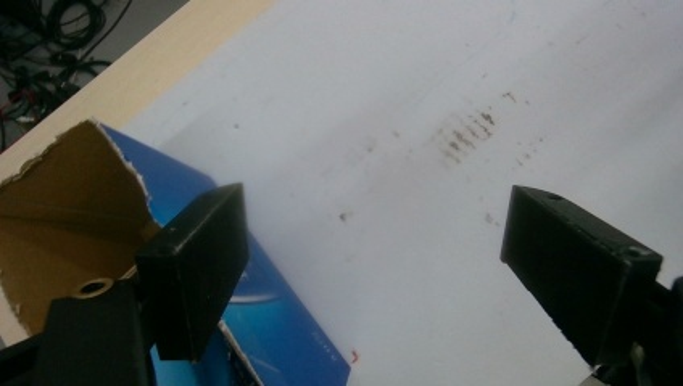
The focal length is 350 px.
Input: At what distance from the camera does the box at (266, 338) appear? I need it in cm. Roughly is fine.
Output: 23
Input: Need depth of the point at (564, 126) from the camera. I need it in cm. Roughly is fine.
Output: 35
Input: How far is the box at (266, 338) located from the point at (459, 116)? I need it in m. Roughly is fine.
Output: 0.28
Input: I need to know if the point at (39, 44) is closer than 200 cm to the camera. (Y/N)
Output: Y
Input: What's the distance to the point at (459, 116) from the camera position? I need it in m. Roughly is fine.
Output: 0.36
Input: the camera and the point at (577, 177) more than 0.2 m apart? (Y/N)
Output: Y
